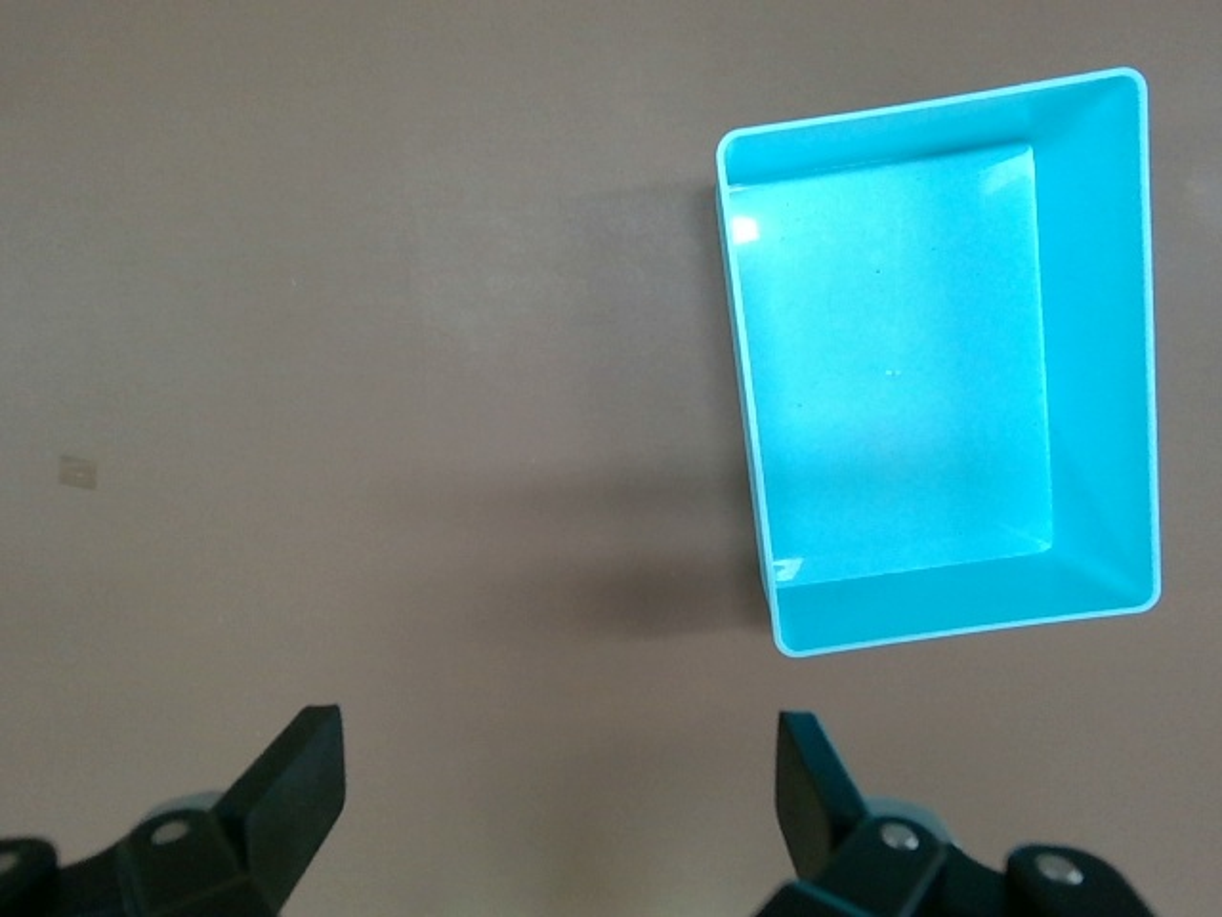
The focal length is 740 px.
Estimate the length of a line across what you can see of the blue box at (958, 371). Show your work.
Physical span ≈ 31.7 cm
Edges: (926, 101), (989, 627)
Apparent span = √((989 − 926)² + (627 − 101)²) = 530 px
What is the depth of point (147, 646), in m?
0.586
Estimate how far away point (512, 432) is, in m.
0.549
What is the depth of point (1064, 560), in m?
0.528
